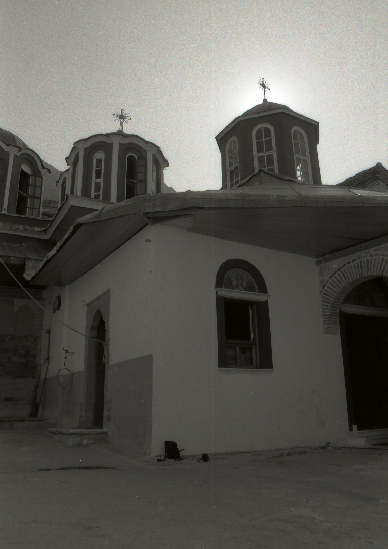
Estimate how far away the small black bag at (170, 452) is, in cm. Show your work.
Opposite edges: (156, 459), (180, 459)
Real span ~ 30.4 cm
Apparent span = 180 - 156 = 24 px
Focal length ~ 430 px
Distance from the camera = focal length * real span / apparent span = 430 * 30.4 / 24 = 544.7 cm
